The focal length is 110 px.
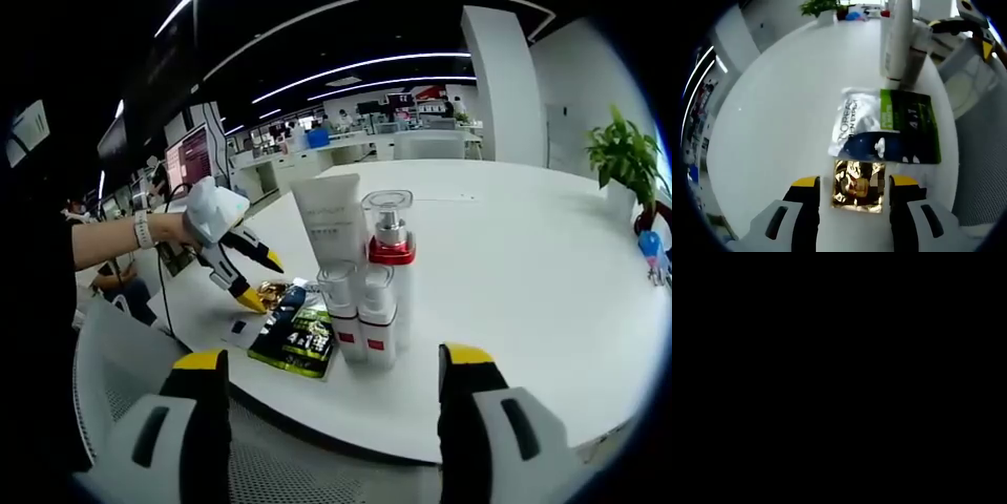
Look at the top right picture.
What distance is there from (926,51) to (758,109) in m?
0.364

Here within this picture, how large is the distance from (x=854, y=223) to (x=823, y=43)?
19.22 inches

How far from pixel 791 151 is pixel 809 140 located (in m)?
0.036

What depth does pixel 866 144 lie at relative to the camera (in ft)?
0.467

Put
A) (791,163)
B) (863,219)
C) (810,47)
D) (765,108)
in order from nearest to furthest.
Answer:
(863,219), (791,163), (765,108), (810,47)

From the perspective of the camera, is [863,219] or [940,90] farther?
[940,90]

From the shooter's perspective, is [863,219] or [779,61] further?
[779,61]

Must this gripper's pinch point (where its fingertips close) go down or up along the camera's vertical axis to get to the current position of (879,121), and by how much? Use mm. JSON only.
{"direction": "up", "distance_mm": 61}

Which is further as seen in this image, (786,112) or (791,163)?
(786,112)

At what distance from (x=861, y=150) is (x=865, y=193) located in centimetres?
5.5

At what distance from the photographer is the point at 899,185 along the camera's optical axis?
8.2 centimetres

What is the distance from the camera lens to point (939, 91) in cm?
16.6

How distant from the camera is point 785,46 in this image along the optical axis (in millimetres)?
421

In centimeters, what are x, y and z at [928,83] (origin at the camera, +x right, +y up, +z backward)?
(16.3, 9.6, -17.7)

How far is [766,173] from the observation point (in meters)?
0.141

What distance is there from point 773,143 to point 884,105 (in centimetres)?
20.0

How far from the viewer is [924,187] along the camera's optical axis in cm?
10.8

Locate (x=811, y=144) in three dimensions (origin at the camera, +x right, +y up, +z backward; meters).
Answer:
(-0.057, -0.021, -0.154)

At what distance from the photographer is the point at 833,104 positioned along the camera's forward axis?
178 mm

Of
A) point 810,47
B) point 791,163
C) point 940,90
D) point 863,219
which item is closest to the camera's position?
point 863,219

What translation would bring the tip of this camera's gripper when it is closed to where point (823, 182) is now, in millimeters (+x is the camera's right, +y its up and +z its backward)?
(-32, -18, -6)

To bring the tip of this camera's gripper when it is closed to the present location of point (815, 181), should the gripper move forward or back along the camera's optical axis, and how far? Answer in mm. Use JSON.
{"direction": "back", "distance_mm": 32}

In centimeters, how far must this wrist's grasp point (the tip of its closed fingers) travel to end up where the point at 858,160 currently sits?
2.1

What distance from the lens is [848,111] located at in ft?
0.548

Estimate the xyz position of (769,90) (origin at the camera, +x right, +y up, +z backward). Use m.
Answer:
(-0.228, 0.110, -0.236)

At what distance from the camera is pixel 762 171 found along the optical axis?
0.471 ft

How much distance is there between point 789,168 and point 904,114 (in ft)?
0.624
